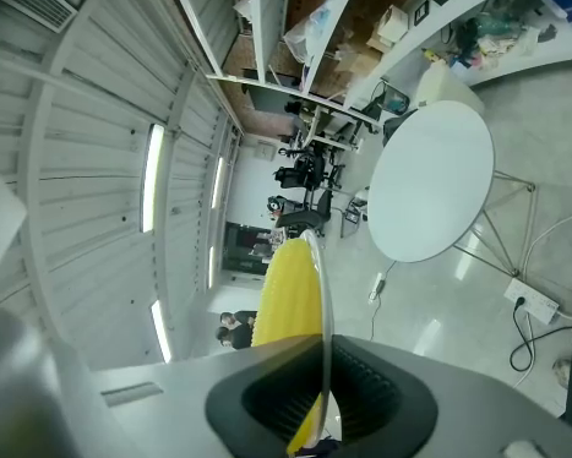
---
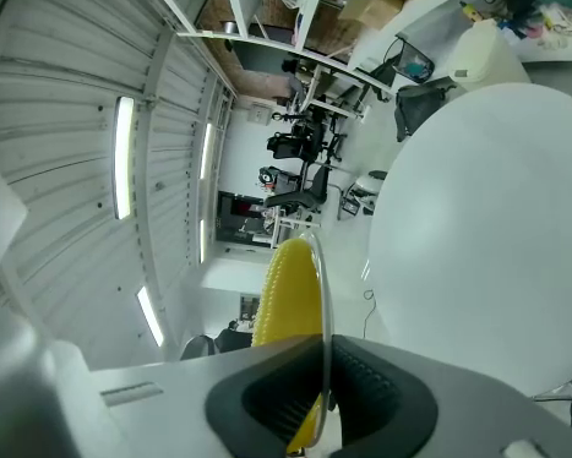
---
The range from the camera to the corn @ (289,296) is 0.12 m.
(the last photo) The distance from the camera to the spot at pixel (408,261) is 0.29 m.
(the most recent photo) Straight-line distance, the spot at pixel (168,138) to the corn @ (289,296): 3.73 m.
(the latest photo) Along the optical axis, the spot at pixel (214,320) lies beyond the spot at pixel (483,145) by 4.29 m.
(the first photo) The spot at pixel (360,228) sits 1.93 m from the camera.
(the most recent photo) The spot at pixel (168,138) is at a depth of 2.86 m.
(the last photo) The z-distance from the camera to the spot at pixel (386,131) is 1.45 m.
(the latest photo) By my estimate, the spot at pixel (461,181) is 0.20 m from the camera.
